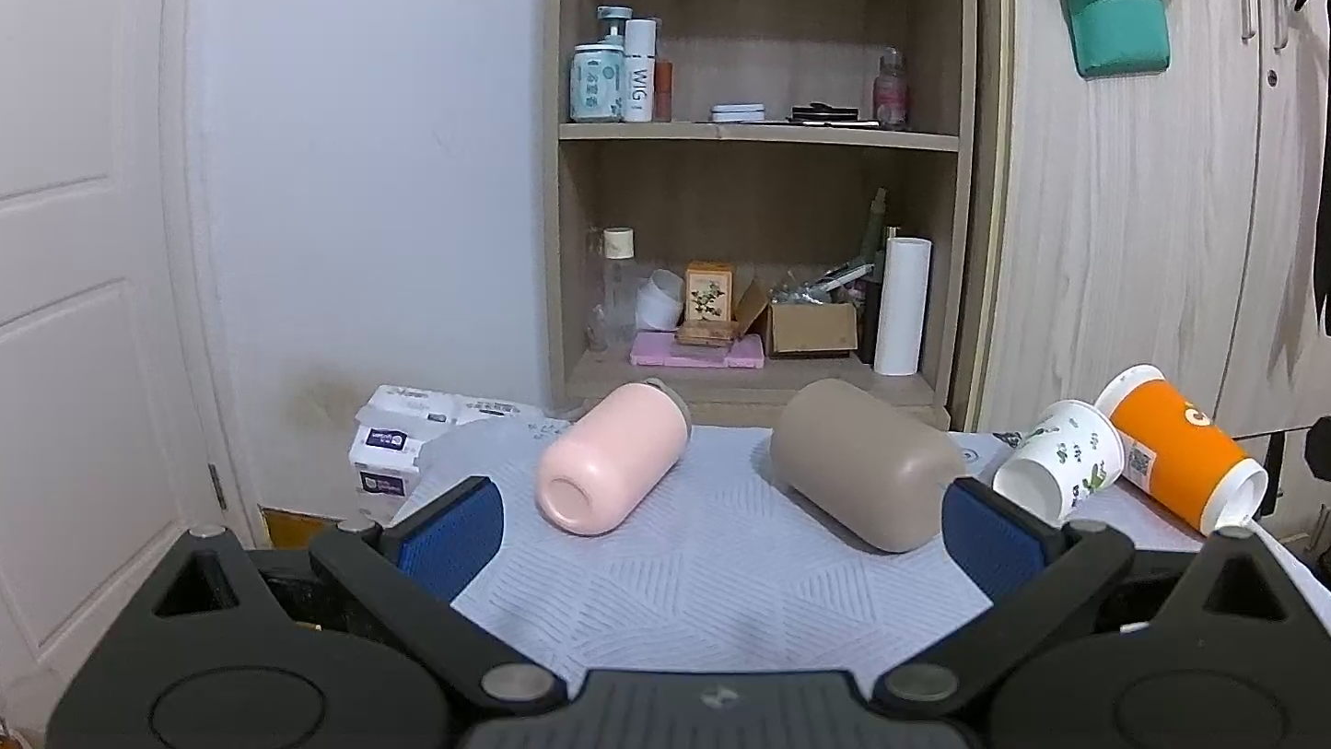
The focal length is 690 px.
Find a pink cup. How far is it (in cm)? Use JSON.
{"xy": [611, 460], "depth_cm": 37.7}
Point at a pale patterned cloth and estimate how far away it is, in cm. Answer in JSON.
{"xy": [707, 584], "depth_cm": 34.6}
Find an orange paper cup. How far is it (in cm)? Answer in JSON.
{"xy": [1186, 455], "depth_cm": 37.6}
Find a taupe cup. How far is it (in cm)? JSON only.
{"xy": [864, 464], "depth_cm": 36.6}
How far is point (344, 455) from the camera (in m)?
1.236
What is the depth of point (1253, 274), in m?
0.705
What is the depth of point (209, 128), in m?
1.040
